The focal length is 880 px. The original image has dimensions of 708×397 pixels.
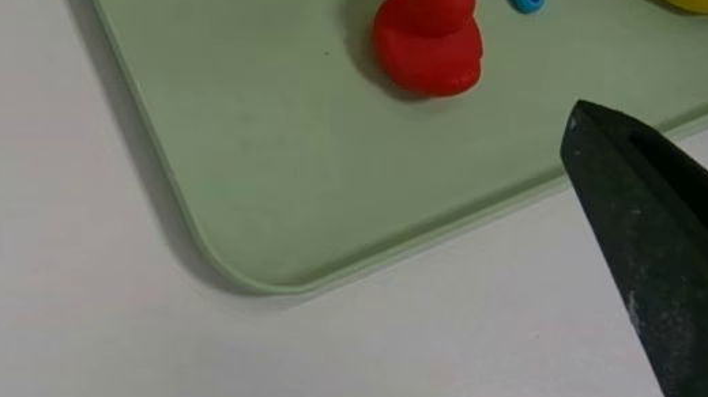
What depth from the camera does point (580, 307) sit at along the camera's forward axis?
0.38 metres

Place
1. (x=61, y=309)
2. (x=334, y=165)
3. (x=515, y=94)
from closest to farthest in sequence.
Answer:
1. (x=61, y=309)
2. (x=334, y=165)
3. (x=515, y=94)

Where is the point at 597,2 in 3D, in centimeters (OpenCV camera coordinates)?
(11.0, -9.2, 43.6)

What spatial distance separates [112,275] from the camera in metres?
0.30

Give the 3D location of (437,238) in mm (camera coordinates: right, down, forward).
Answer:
(30, 15, 355)

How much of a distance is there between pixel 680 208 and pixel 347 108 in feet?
0.85

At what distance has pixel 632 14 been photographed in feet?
1.45

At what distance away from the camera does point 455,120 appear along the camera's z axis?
383 mm

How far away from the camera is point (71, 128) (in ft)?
1.03

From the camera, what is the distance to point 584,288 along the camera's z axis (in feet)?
1.27

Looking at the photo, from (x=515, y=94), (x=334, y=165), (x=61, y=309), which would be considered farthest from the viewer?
(x=515, y=94)

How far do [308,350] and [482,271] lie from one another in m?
0.08

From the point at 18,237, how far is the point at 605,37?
0.28 m

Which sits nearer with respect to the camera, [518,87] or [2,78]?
[2,78]

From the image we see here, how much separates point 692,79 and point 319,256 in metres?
0.21

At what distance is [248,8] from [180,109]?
0.183 feet

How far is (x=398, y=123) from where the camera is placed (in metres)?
0.37

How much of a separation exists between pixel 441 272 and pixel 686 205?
253 mm

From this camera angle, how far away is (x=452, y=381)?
1.145ft

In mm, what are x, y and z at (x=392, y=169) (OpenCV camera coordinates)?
(14, -12, 363)

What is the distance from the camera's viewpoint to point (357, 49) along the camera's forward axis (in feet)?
1.23

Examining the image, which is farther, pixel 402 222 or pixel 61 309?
pixel 402 222
